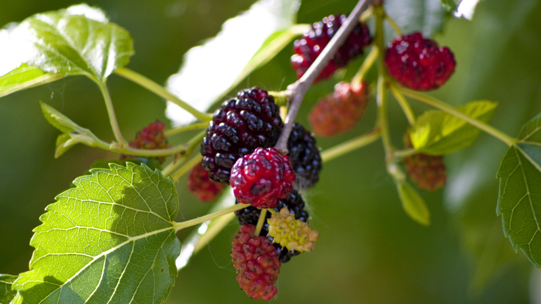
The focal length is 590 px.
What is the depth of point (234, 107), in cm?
12.4
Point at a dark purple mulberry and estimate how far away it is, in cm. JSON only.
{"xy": [239, 131], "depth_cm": 12.1}
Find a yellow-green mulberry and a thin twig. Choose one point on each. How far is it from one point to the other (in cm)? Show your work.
Yellow-green mulberry: pixel (291, 231), depth ≈ 11.1 cm
Thin twig: pixel (350, 145), depth ≈ 16.2 cm
Difference across the image ≈ 2.5 cm
Depth difference = 16.2 - 11.1 = 5.1 cm
Total distance = √(difference across the image² + depth difference²) = √(2.5² + 5.1²) = 5.7 cm
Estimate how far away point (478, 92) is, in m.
0.22
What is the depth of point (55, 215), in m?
0.11
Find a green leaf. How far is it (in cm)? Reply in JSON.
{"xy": [74, 42], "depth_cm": 14.3}
